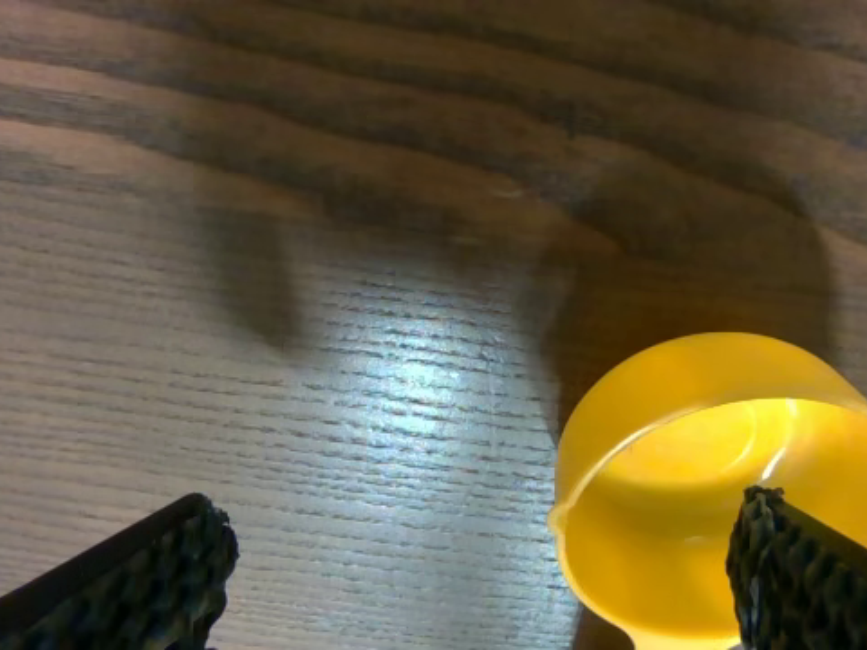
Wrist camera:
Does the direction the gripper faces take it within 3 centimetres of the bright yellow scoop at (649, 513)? no
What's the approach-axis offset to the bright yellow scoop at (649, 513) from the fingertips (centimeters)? 3
